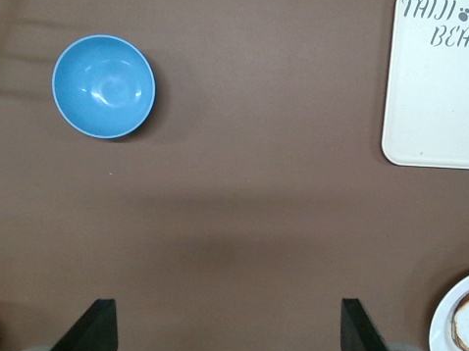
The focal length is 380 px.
What's the actual width across the blue bowl? Tell me briefly.
Answer:
Somewhere near 13.6 cm.
How far does the blue bowl lie from the point of view of this shot? Tell me briefly.
Answer:
I'd say 53.5 cm.
